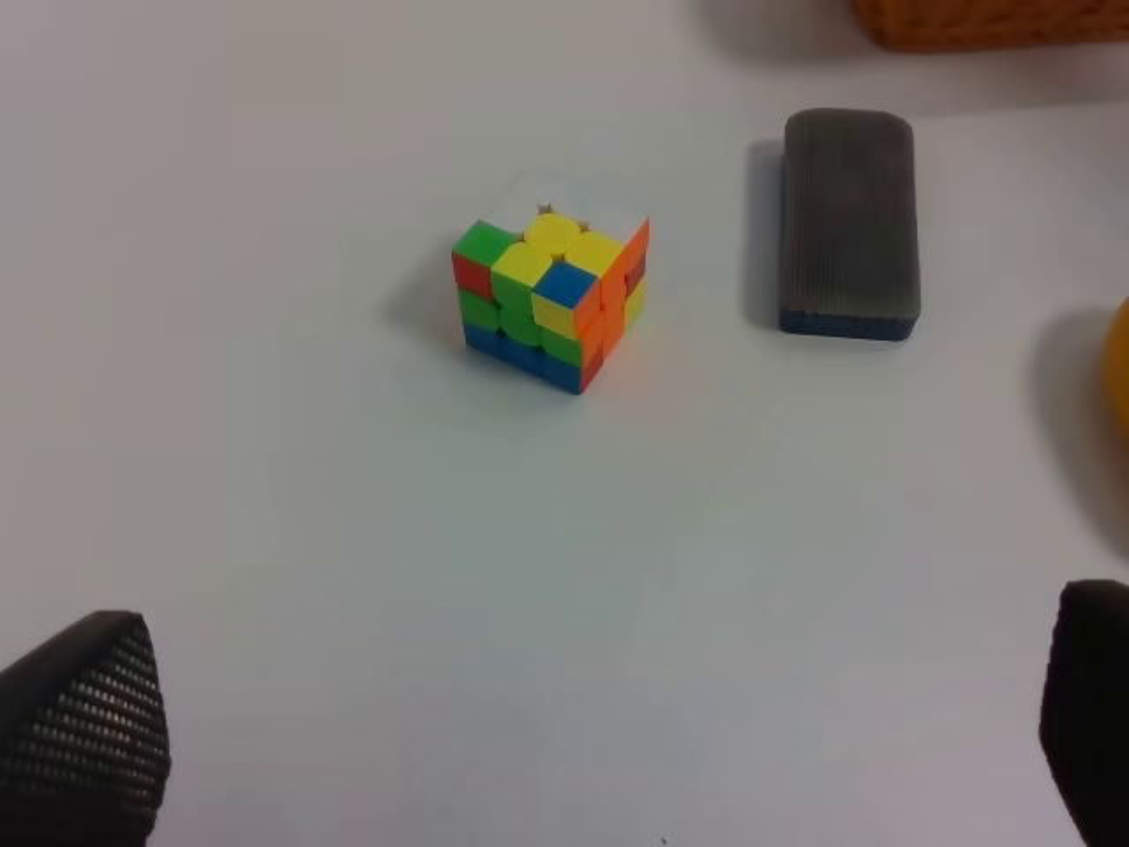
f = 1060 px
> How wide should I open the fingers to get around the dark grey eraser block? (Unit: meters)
0.039 m.
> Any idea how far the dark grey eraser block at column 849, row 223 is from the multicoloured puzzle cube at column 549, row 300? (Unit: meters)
0.105 m.
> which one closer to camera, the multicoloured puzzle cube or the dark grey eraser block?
The multicoloured puzzle cube.
